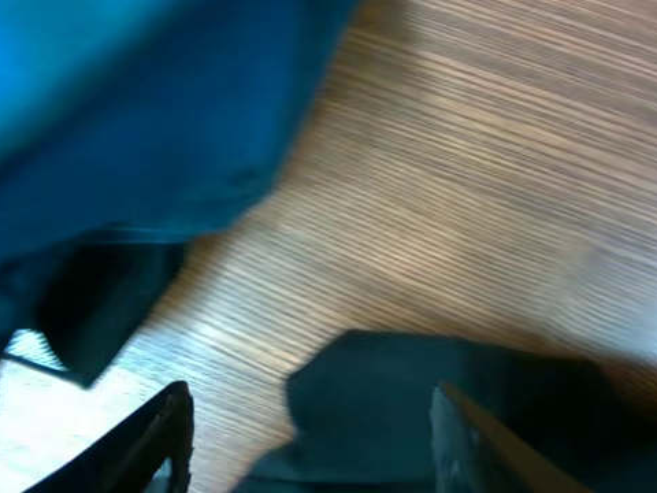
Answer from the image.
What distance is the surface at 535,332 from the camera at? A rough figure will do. 174 mm
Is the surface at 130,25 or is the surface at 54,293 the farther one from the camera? the surface at 54,293
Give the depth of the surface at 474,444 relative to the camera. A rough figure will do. 71 mm
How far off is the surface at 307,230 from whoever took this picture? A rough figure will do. 174 mm
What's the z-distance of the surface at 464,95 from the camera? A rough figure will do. 166 mm
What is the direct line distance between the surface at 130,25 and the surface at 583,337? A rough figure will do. 180 mm
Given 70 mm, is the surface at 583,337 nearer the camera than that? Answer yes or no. no
